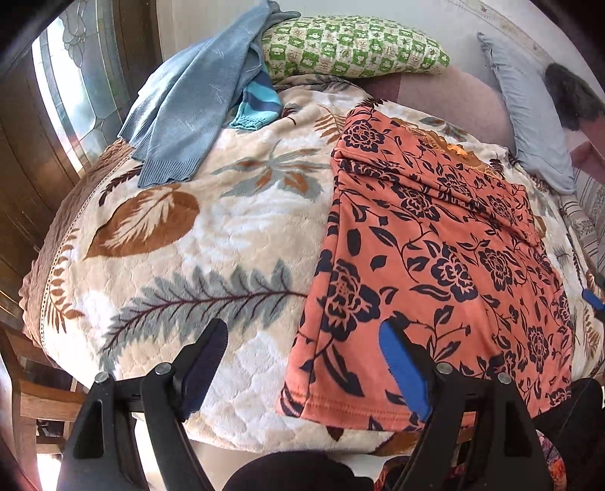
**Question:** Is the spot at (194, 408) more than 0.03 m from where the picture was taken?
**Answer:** yes

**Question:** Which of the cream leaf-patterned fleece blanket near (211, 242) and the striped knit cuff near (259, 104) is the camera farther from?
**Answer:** striped knit cuff

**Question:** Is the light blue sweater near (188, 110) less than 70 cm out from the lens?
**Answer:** yes

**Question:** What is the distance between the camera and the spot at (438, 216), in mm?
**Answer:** 280

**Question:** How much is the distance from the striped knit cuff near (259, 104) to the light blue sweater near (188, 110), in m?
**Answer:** 0.143

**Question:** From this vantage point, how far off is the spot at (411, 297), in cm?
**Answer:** 20.3

